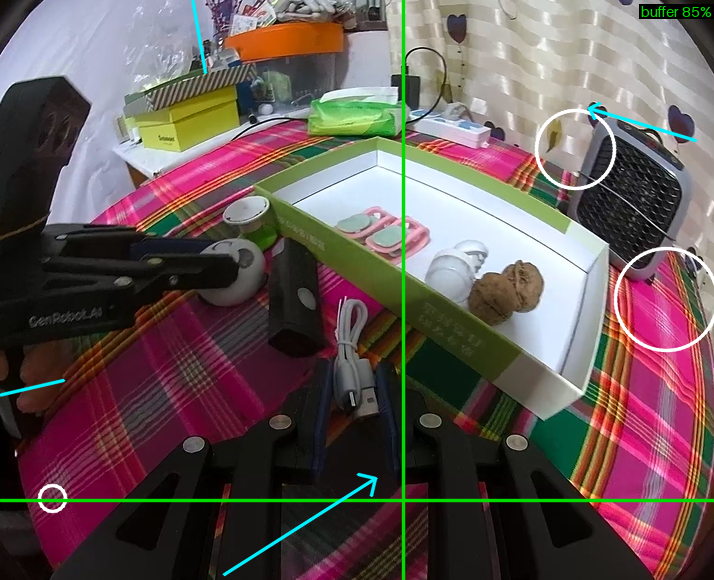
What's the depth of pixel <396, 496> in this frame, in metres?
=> ~0.095 m
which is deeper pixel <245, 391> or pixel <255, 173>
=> pixel <255, 173>
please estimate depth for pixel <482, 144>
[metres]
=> ~0.368 m
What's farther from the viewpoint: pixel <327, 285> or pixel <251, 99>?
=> pixel <251, 99>
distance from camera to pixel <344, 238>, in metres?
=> ~0.149 m
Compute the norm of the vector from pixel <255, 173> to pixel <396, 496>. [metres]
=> ~0.326 m
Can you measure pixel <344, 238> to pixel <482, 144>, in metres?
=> ~0.358 m
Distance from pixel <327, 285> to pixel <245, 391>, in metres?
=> ~0.079 m
